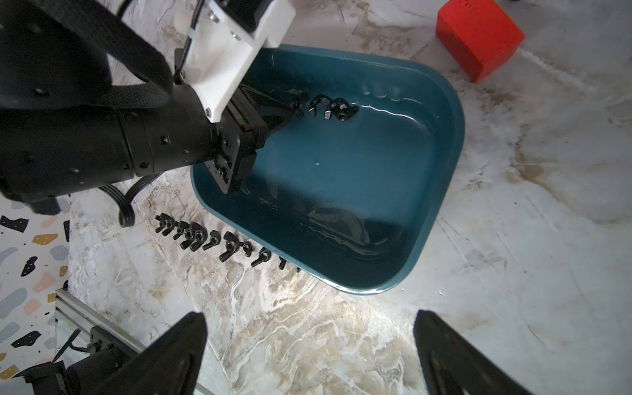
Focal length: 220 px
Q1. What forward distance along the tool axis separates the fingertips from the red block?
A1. roughly 13.6 centimetres

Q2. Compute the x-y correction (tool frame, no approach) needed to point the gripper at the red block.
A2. right by 12.3 centimetres, up by 11.5 centimetres

